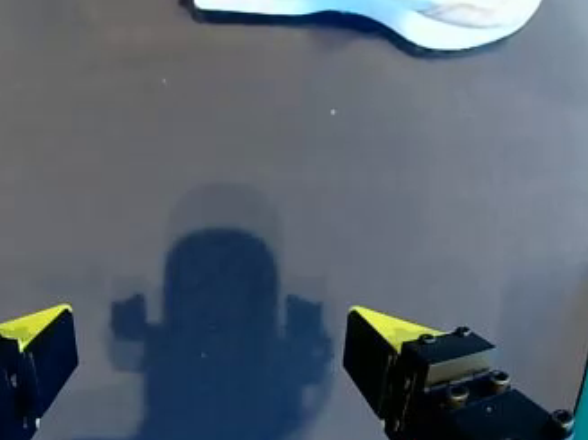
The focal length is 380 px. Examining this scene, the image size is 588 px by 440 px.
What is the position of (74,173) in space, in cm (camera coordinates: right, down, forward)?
(-13.5, -2.7, 20.5)

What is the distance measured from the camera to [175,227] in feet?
0.709

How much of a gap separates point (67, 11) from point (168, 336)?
9.39 inches

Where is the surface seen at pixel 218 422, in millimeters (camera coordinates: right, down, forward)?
(-42, 133, 217)

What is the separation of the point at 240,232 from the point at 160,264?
0.051 meters

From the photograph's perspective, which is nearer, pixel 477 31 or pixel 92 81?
pixel 92 81

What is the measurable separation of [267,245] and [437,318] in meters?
0.130

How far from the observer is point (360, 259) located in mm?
235

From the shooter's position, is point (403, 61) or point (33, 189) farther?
point (403, 61)

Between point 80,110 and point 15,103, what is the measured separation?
5.4 cm

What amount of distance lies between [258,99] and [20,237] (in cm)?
18.0

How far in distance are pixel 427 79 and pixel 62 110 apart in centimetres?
25.4

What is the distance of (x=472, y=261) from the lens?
0.249 m

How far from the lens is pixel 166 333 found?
21.3 centimetres

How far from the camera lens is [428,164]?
0.804ft

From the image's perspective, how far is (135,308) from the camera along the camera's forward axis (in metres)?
0.211

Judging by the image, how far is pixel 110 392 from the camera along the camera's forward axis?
0.206 metres

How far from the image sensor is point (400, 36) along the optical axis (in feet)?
0.805

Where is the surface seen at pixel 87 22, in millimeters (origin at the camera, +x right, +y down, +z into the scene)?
(-140, -138, 208)

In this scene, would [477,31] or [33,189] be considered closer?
[33,189]

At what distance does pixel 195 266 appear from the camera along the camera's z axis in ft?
0.713
